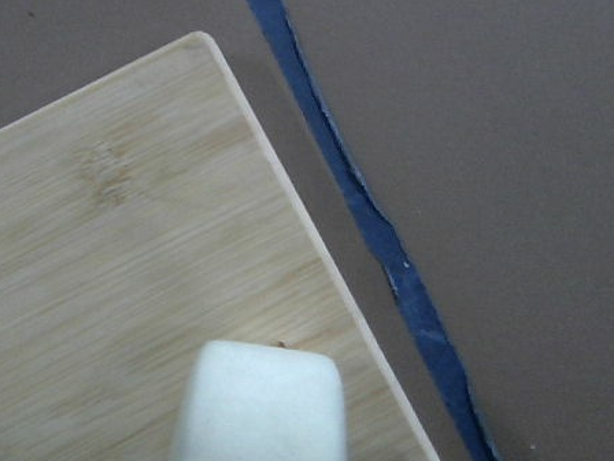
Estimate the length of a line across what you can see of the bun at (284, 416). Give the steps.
Real size ≈ 3.4 cm
Opposite edges: (180, 416), (344, 416)
Size in pixels = 344 − 180 = 164 px
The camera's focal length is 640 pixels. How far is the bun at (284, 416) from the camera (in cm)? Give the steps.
Depth = focal length × real size / size in pixels = 640 × 3.4 / 164 = 13.3 cm
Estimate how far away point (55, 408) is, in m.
0.164
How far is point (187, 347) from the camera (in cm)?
16.6
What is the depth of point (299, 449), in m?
0.126
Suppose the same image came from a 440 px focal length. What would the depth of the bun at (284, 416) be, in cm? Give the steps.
Depth = focal length × real size / size in pixels = 440 × 3.4 / 164 = 9.1 cm
